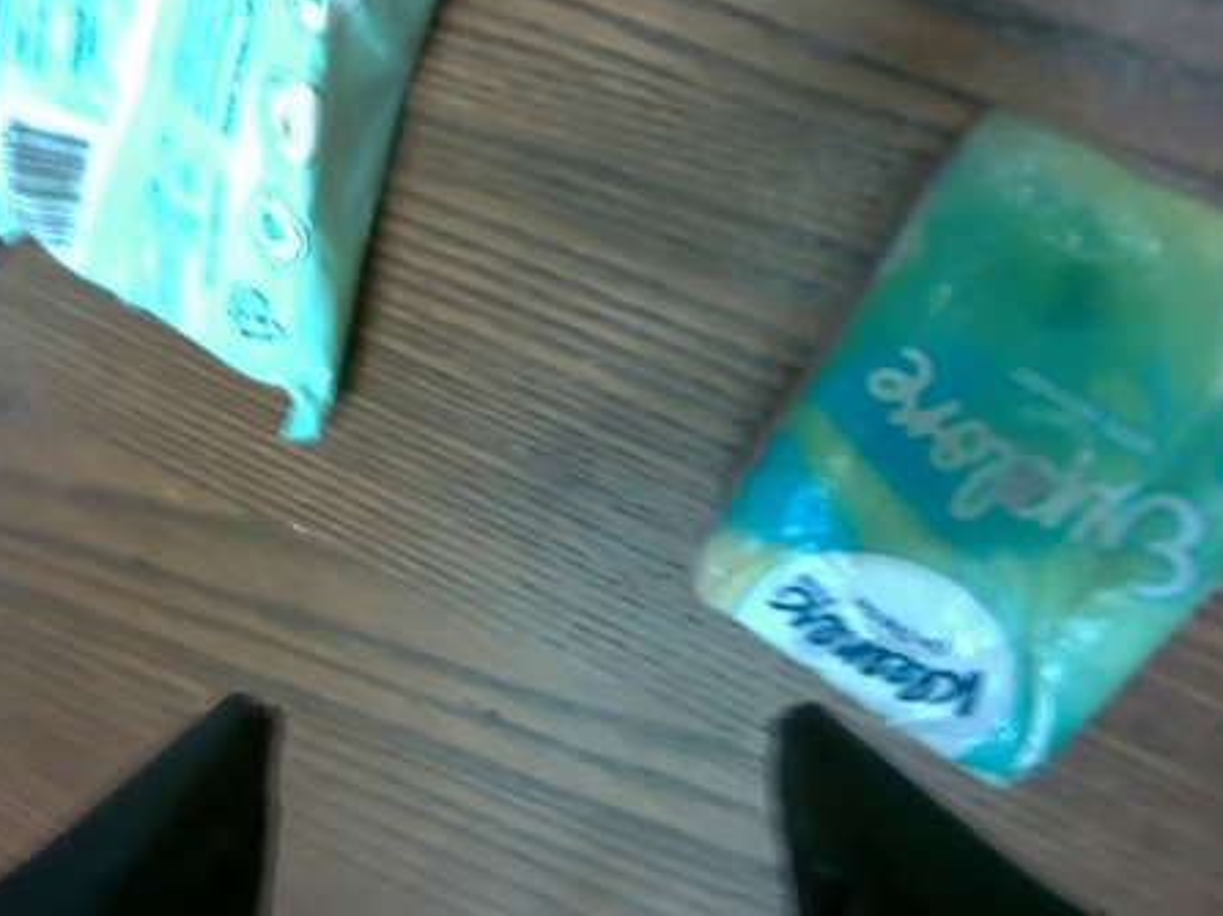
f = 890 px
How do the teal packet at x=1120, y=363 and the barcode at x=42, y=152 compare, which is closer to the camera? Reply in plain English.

The teal packet is nearer.

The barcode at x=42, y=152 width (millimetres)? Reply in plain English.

I'd put it at 12 mm.

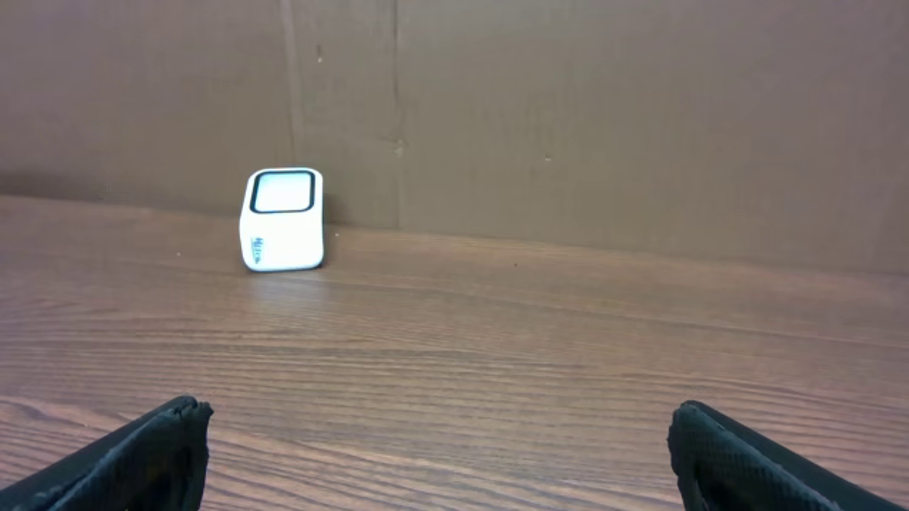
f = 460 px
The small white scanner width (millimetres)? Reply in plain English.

I'd put it at 88 mm.

